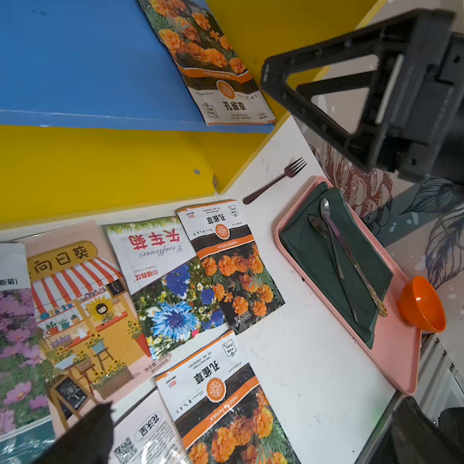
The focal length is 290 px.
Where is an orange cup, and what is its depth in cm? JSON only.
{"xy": [421, 311], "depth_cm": 56.9}
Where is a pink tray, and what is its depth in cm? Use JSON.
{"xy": [395, 353], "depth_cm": 55.2}
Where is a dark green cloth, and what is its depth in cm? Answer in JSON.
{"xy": [306, 245], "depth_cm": 52.6}
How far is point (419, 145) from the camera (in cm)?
14.9
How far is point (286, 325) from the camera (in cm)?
43.2
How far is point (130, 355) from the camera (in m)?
0.293
